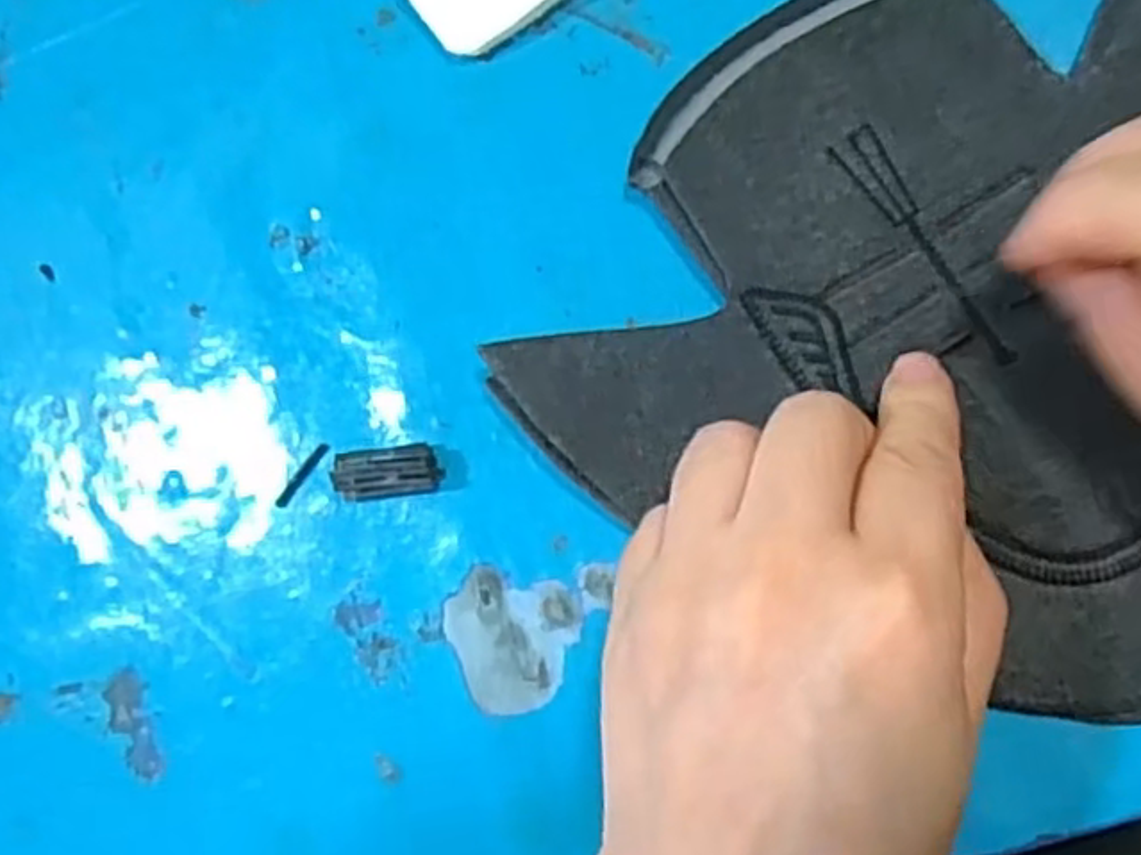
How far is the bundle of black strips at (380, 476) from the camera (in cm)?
27.6
